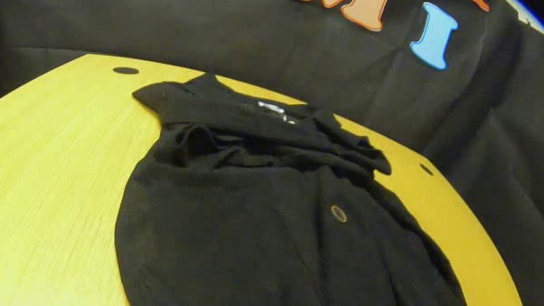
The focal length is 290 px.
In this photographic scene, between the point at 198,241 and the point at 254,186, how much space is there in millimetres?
95

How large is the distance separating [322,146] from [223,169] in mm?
137

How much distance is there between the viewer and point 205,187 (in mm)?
229

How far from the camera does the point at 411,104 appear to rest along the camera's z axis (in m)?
0.788

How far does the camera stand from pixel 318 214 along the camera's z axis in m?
0.255

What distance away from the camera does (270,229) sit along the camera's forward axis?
215 millimetres

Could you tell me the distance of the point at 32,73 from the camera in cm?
57.4

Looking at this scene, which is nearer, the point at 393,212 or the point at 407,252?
the point at 407,252

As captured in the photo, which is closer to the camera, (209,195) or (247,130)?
(209,195)

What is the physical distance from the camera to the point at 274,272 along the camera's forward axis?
17.5 cm

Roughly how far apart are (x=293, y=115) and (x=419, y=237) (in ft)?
0.990

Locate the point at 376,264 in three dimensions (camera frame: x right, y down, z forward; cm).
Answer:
(10.2, 10.5, 23.0)

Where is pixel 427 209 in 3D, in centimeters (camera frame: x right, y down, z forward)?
(30.4, 9.5, 47.8)

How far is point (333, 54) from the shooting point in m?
0.754

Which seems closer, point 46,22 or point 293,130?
point 293,130

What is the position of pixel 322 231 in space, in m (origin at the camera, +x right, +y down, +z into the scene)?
(0.046, 0.073, 0.232)

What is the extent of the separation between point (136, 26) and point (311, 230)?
2.297 ft

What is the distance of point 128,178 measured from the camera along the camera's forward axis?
204 mm

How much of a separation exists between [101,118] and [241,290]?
0.850 ft

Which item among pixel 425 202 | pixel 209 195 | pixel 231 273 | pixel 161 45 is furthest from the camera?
pixel 161 45

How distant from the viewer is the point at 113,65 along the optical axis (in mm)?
488

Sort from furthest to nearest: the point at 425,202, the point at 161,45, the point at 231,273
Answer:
the point at 161,45 → the point at 425,202 → the point at 231,273
